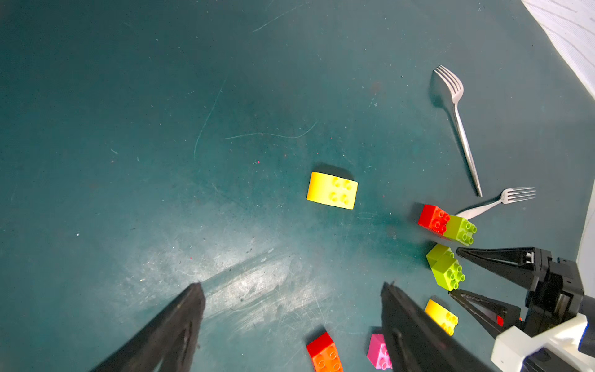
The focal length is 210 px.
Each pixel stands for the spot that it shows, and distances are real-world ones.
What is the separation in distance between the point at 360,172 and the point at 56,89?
30.3cm

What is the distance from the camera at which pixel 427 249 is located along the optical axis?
1.081ft

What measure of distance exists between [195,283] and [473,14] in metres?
0.540

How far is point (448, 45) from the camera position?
322 mm

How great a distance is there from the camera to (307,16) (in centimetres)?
23.7

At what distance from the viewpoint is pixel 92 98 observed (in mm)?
174

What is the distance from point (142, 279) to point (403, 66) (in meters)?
0.388

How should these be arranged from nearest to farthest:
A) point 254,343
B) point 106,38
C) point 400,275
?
point 106,38 → point 254,343 → point 400,275

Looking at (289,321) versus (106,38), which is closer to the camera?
(106,38)

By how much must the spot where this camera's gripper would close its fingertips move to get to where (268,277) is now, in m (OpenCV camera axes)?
(-0.029, 0.054, 0.143)

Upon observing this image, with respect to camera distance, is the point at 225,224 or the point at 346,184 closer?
the point at 225,224

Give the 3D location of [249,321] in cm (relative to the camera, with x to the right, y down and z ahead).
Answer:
(-4.9, 14.9, 23.3)

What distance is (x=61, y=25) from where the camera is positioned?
0.165m

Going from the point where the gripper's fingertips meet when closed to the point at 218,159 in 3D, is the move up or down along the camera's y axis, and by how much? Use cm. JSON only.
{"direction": "up", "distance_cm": 7.0}

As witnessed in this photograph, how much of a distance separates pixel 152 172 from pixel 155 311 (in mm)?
124

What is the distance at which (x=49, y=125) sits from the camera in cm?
16.6

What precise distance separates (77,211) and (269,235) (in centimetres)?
16.8

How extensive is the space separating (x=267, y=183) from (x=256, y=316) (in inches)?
5.56

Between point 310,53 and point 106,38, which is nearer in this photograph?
point 106,38

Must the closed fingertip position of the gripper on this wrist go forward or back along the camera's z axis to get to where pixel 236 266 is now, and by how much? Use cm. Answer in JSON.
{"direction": "forward", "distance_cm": 12.9}

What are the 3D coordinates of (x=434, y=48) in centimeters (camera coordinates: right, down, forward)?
(21.1, -18.5, 31.2)

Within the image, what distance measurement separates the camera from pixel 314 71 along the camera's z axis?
0.800ft

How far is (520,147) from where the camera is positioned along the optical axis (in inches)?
16.09

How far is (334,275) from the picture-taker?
0.884 feet

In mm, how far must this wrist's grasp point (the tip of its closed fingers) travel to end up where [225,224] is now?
142

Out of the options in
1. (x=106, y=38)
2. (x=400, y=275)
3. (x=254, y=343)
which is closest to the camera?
(x=106, y=38)

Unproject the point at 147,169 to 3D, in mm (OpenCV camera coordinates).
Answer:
(-134, -9, 191)
